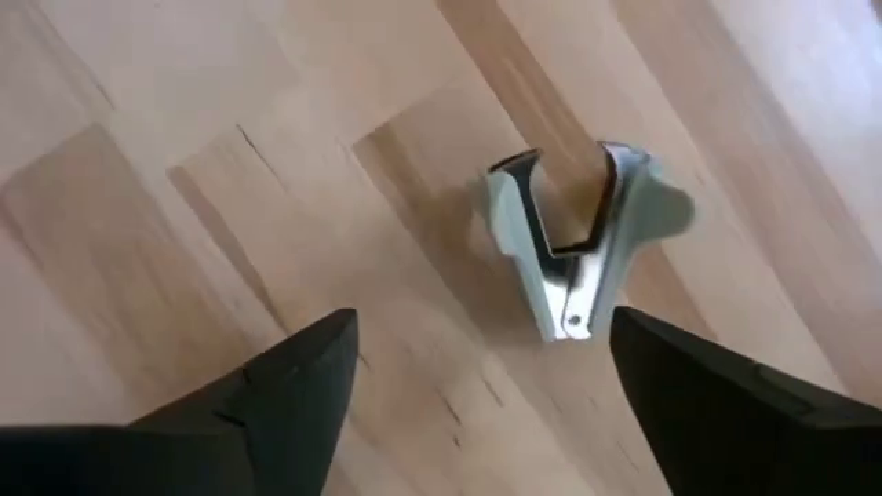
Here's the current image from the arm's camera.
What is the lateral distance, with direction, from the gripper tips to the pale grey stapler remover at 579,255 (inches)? 1.0in to the right.
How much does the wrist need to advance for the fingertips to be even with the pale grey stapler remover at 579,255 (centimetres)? Around 1.8cm forward.
